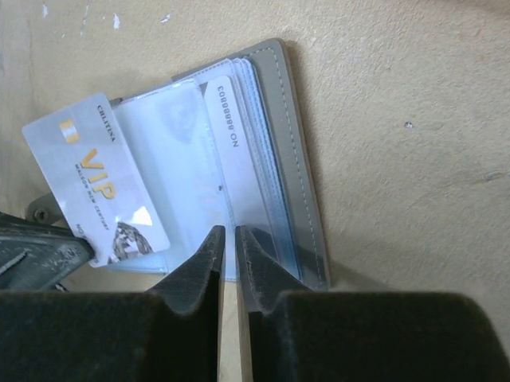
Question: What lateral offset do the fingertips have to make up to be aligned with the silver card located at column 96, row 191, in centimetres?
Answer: 7.0 centimetres left.

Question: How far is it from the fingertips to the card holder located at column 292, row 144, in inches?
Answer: About 1.8 inches.

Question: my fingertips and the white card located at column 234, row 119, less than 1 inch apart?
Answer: No.

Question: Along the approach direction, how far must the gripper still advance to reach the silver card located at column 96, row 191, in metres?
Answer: About 0.033 metres.

